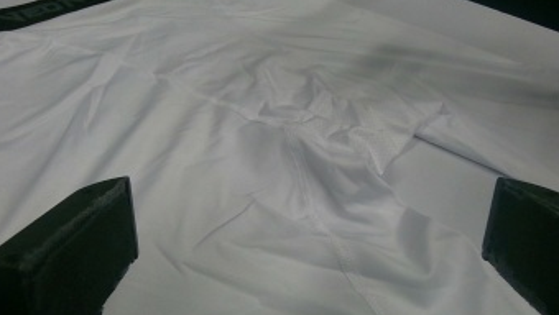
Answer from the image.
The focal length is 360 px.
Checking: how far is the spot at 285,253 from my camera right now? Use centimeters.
16.8 cm.
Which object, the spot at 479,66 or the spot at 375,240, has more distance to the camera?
The spot at 479,66.
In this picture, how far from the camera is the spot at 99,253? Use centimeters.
7.3 cm.
